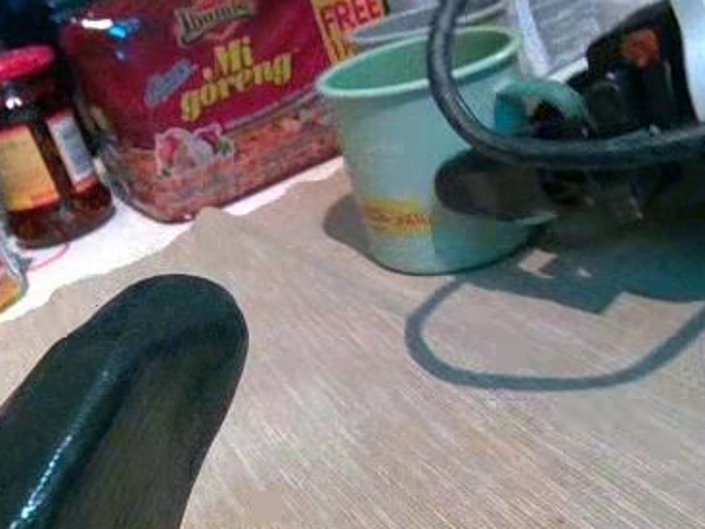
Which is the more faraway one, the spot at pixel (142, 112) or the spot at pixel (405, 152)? spot at pixel (142, 112)
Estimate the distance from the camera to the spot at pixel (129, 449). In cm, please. 7.3
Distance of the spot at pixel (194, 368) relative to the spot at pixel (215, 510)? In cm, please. 15.1
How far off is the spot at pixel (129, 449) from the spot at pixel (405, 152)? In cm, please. 22.9
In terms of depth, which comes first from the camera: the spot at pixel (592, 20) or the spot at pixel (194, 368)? spot at pixel (194, 368)
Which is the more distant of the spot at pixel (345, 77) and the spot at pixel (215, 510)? spot at pixel (345, 77)
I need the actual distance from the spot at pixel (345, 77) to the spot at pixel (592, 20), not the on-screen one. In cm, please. 27.5
